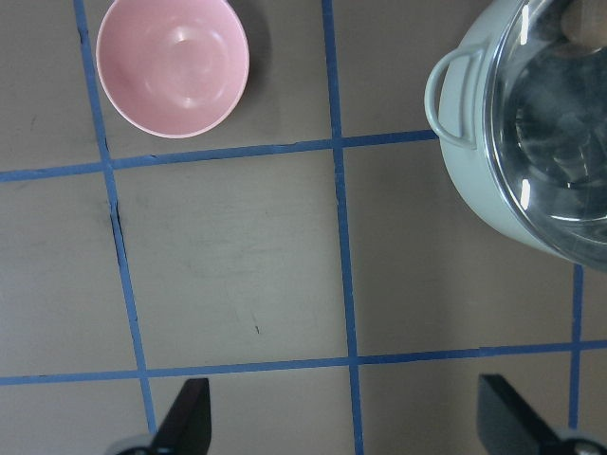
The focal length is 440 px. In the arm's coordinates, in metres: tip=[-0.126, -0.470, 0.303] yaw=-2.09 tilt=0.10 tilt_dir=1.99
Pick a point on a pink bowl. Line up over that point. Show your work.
Pink bowl: pixel (171, 65)
Going straight down, the gripper lands at: (334, 231)
Error right in the picture: about -0.157 m
Error up in the picture: about 0.165 m
Picture right, in the arm's axes = (cos(yaw), sin(yaw)) = (cos(-2.09), sin(-2.09)) = (-0.496, -0.868)
Picture up, in the arm's axes = (-sin(yaw), cos(yaw)) = (0.868, -0.496)
Move = error right * picture right + error up * picture up = -0.157 * (-0.496, -0.868) + 0.165 * (0.868, -0.496) = (0.221, 0.054) m
Goal = tip + move = (-0.126, -0.470) + (0.221, 0.054) = (0.095, -0.416) m
Length of the move = sqrt(0.221^2 + 0.054^2) = 0.228 m
Lined up to begin with (within 0.02 m)? 0.228 >= 0.02, so no
